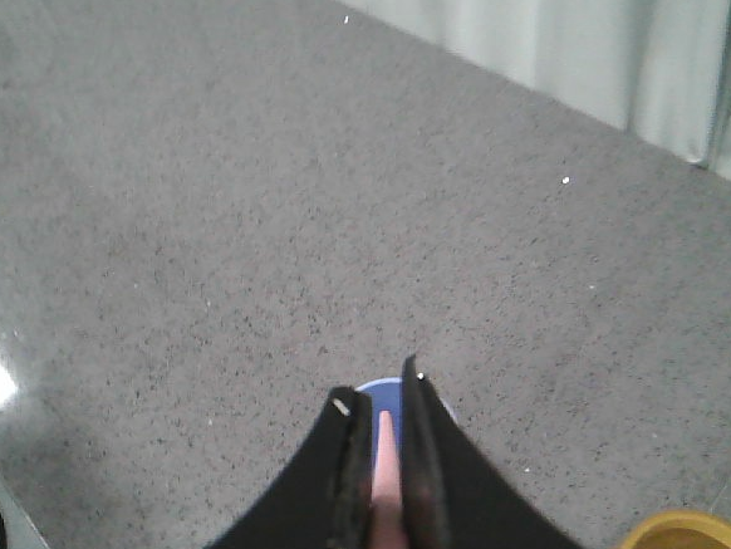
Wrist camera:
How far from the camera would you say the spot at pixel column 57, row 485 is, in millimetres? 460 mm
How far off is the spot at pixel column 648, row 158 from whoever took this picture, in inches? 24.8 in
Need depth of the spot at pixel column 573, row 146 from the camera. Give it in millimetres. 647 mm
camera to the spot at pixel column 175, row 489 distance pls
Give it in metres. 0.454 m
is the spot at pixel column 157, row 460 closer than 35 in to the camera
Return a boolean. true
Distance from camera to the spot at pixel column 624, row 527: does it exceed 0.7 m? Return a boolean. false
